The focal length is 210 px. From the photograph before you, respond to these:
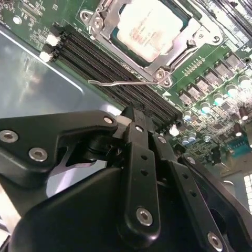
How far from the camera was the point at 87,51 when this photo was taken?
0.196 m

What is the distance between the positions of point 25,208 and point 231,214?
0.271ft

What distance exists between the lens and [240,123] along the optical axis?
0.696 ft

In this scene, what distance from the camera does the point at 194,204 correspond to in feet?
0.254

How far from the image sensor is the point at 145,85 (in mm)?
208

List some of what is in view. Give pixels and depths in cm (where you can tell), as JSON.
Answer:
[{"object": "thin wire lever", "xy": [124, 83]}, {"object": "cpu cover", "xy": [104, 22], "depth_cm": 16.9}]

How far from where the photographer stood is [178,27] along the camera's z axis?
0.158m

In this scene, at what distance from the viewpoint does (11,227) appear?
0.062m

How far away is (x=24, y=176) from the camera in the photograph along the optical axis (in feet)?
0.213

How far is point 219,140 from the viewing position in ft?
0.772

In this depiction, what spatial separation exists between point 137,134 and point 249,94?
0.443 ft

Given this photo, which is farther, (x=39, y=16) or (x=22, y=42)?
(x=22, y=42)

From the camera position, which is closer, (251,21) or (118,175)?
(118,175)

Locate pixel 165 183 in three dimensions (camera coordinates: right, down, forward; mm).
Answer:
(18, 26, 94)

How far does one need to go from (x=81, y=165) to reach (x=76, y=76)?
137mm

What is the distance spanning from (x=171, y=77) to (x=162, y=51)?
3.1 centimetres

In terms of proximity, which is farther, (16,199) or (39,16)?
(39,16)

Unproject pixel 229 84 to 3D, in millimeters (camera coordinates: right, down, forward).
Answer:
(93, -37, 187)
